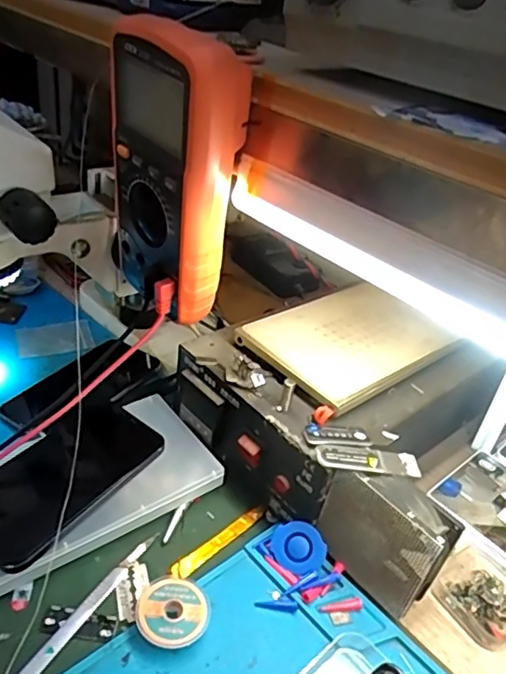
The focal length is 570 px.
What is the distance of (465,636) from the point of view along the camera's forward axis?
38.3 cm

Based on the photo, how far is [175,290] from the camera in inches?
14.91

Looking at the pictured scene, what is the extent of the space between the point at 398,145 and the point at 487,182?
0.153 ft

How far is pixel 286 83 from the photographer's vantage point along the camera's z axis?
0.310 meters

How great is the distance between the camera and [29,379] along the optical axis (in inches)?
20.49

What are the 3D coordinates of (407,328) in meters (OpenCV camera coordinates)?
(0.132, -0.007, 0.489)

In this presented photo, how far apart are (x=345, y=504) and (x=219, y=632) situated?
114 millimetres

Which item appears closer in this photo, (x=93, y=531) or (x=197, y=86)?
(x=197, y=86)

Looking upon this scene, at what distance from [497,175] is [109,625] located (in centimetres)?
33.2

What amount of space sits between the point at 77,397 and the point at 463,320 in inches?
12.41

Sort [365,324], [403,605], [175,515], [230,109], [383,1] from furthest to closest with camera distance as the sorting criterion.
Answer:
[365,324]
[175,515]
[403,605]
[230,109]
[383,1]

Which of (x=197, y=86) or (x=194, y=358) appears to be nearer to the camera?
(x=197, y=86)

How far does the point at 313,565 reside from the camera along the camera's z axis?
1.288 feet

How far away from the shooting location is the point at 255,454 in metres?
0.420

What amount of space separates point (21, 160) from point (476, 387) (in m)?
0.400

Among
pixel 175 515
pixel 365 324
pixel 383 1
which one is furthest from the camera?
pixel 365 324

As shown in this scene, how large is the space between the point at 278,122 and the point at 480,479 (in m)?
0.357

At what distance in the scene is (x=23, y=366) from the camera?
54.5 cm

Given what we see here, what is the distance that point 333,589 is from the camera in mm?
384

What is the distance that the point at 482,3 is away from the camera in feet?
0.789

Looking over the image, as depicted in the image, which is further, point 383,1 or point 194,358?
point 194,358

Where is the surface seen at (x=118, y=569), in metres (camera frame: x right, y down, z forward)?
(-0.091, 0.157, 0.379)

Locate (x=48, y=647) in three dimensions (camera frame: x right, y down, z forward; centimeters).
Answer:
(-12.1, 18.4, 33.0)
